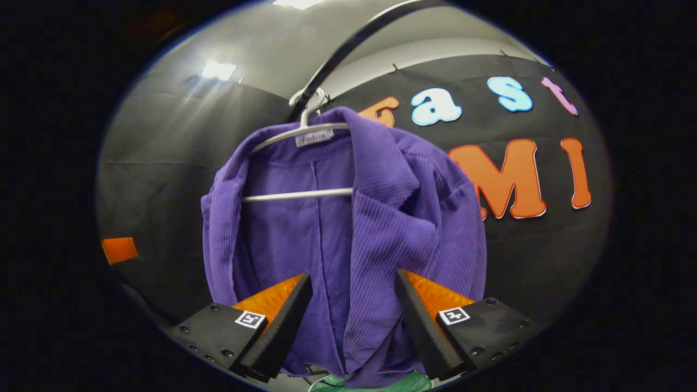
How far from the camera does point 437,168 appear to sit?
0.174 m

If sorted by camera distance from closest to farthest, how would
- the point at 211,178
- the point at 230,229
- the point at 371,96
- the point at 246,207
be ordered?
1. the point at 230,229
2. the point at 246,207
3. the point at 211,178
4. the point at 371,96

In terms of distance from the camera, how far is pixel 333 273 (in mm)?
219

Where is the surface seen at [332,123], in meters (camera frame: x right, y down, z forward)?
(-0.025, -0.123, 0.227)

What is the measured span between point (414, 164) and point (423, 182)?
2.5 centimetres

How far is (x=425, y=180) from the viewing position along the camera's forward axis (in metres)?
0.176

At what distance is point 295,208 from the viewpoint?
0.246 metres

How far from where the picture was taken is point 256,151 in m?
0.250

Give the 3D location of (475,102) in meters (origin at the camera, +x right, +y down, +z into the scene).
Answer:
(0.569, -0.501, 0.515)

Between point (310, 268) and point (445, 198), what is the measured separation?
0.682 ft

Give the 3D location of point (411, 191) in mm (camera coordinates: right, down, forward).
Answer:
(65, -10, 177)

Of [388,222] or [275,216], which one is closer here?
[388,222]

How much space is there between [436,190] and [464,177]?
0.039m

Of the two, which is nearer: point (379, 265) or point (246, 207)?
point (379, 265)

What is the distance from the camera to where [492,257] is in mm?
454

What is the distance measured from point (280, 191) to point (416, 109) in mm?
825

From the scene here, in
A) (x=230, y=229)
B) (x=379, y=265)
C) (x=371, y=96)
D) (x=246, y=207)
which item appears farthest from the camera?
(x=371, y=96)

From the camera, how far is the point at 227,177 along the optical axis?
0.729ft

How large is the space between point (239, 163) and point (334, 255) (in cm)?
21.2

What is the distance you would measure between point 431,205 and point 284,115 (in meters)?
1.191

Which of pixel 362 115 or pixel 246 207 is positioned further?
pixel 362 115

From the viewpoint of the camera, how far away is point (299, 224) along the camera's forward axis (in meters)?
0.244

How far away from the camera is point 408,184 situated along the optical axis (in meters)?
0.176
